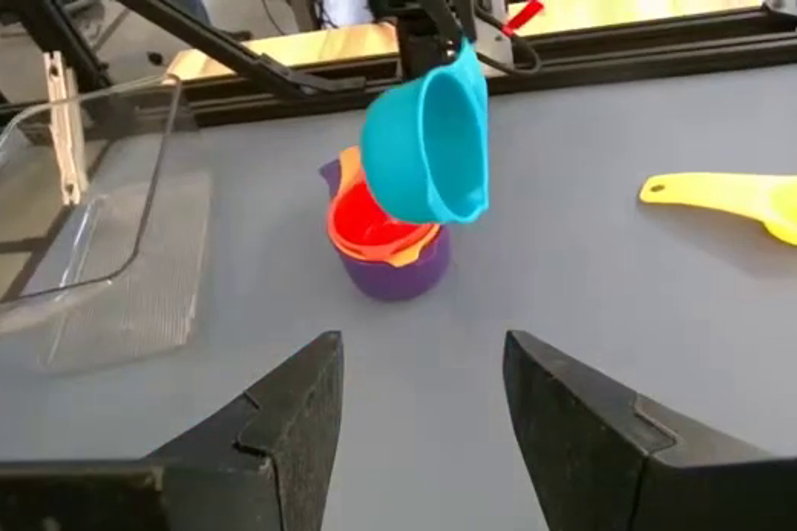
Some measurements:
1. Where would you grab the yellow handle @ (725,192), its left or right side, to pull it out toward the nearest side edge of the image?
Right.
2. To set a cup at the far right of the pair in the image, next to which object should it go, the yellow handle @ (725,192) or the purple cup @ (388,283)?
The yellow handle.
